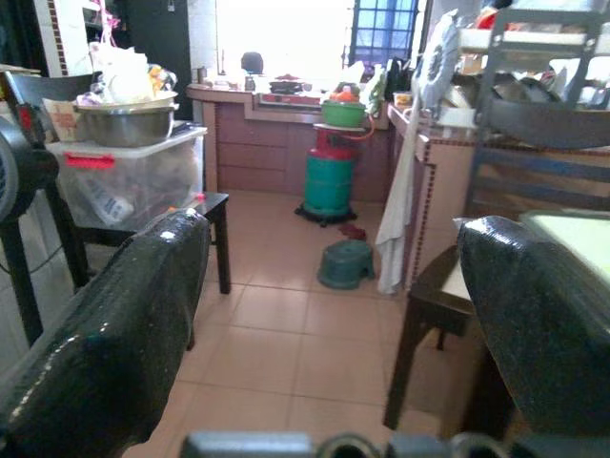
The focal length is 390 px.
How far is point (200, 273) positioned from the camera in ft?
0.299

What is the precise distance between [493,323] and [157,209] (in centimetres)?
115.9

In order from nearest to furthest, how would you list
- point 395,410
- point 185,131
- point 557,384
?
point 557,384, point 395,410, point 185,131

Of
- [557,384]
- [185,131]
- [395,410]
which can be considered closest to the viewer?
[557,384]

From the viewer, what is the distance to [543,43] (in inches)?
40.63

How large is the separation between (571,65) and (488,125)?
0.951ft

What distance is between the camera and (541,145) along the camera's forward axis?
3.351 ft

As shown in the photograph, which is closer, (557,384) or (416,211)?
(557,384)

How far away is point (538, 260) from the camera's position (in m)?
0.072

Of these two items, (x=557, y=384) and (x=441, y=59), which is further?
(x=441, y=59)

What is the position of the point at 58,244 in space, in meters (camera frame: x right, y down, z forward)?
(-0.749, 0.062, 1.165)

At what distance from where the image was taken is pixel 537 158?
102.9 centimetres

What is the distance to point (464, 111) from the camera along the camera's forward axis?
1121mm

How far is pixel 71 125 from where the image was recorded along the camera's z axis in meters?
1.107

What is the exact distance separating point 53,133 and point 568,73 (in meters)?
1.479

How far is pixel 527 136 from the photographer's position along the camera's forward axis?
40.61 inches

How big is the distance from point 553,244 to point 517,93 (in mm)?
1223

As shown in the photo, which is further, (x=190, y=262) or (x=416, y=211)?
(x=416, y=211)

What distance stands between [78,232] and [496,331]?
1.242m

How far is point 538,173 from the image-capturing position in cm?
105.3

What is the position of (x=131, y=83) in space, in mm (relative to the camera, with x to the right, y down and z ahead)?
(-462, -372, 1017)

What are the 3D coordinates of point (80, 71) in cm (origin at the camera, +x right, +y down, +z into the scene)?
(-74.1, -50.4, 126.6)

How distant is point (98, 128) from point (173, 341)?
1.143 metres
